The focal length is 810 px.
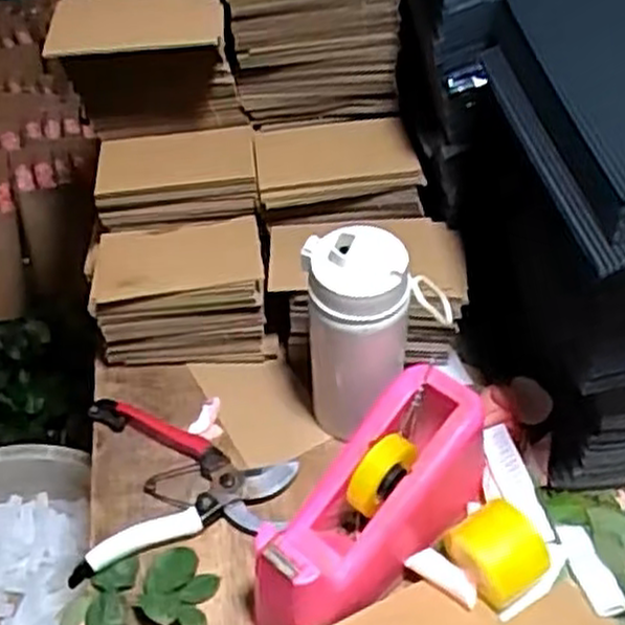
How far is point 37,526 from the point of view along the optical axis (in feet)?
3.938

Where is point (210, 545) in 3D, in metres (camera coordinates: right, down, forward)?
(-0.078, 0.179, 0.626)

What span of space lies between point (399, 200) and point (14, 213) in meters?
0.910

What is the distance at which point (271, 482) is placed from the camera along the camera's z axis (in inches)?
25.43

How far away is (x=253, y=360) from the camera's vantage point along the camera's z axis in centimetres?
73.7

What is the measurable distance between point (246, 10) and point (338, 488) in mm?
397

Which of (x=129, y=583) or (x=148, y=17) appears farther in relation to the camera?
(x=148, y=17)

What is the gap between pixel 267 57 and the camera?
70.7cm

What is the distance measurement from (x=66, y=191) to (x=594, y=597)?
3.583ft

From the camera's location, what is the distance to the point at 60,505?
1221mm

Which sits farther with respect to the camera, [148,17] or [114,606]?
[148,17]

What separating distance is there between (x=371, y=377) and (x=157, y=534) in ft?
0.748

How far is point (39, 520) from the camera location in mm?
1207

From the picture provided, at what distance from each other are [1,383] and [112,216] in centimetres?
86.8

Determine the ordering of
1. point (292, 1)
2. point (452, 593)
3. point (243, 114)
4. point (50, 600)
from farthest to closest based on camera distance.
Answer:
point (50, 600), point (243, 114), point (292, 1), point (452, 593)

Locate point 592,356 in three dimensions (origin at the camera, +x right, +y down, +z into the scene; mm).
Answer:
(172, 27, 511)

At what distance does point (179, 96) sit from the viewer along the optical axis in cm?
74.7

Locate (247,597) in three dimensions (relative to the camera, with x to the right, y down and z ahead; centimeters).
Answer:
(-4.8, 20.8, 60.1)

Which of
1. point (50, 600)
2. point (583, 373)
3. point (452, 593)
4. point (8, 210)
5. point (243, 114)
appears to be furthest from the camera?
point (8, 210)

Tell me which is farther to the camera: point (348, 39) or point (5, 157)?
point (5, 157)

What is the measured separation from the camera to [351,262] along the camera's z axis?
1.839 ft

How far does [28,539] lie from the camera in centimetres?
117.7

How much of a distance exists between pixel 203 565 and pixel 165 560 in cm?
2.9
